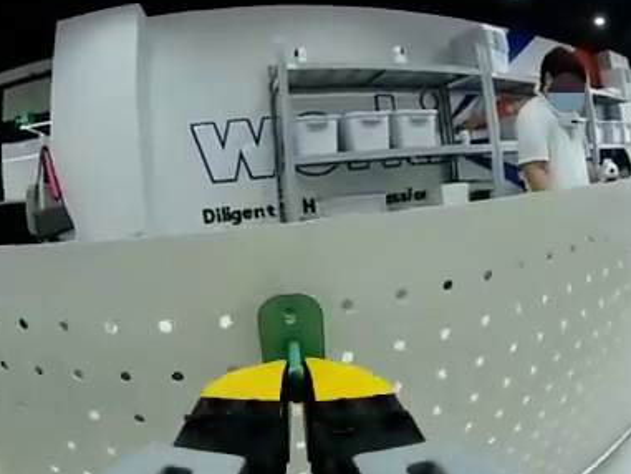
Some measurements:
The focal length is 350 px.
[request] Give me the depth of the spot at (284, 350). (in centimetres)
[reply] 12.4
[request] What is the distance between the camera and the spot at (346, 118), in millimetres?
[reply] 2016
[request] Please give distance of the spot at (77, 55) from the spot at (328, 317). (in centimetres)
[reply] 272.4
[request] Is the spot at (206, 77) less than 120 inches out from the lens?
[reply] Yes.
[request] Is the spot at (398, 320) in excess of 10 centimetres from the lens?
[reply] Yes.
